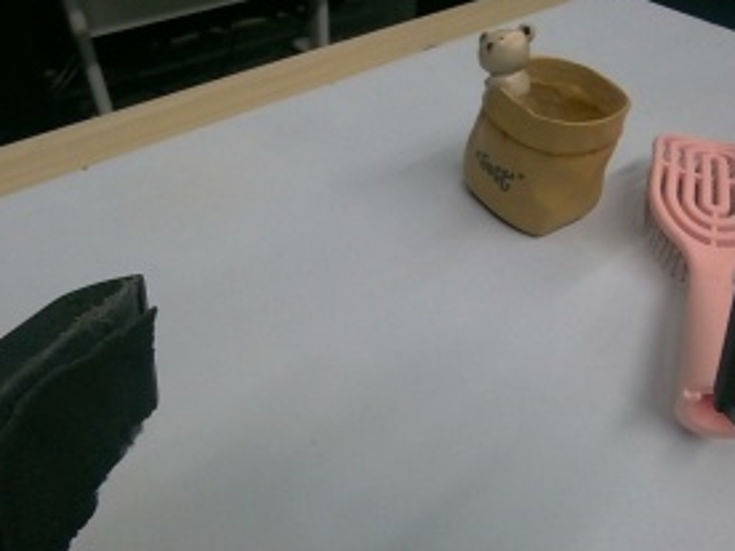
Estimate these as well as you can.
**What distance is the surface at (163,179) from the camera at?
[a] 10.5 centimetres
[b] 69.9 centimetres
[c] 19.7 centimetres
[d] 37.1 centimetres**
d

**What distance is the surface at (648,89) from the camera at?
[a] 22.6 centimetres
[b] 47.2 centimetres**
b

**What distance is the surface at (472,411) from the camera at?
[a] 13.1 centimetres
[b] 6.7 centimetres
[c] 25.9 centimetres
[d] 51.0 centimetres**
c

